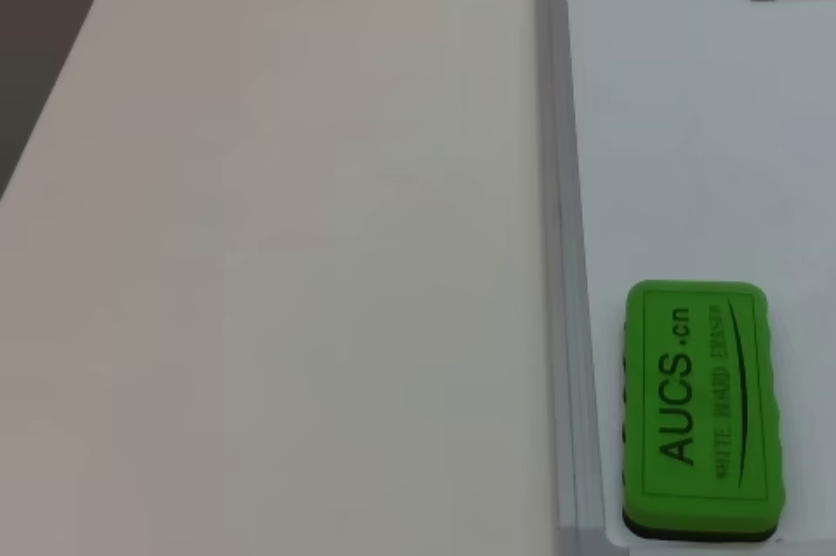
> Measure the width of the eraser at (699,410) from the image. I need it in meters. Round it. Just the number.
0.06
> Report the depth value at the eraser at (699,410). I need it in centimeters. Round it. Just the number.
40
